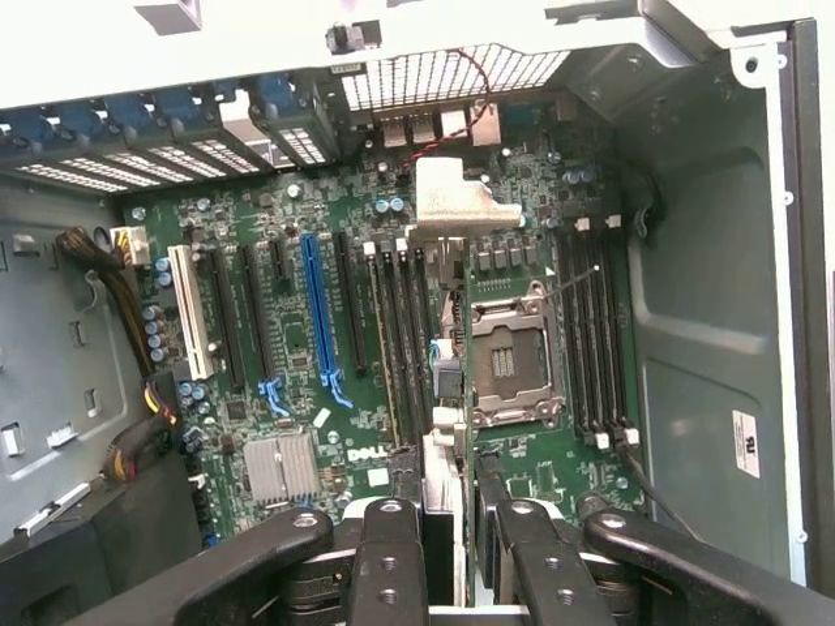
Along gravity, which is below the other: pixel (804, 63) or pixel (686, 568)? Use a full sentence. Of pixel (804, 63) and pixel (686, 568), pixel (804, 63) is lower.
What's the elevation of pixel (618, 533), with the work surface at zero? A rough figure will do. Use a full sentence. Measured up from the work surface, pixel (618, 533) is at 99mm.
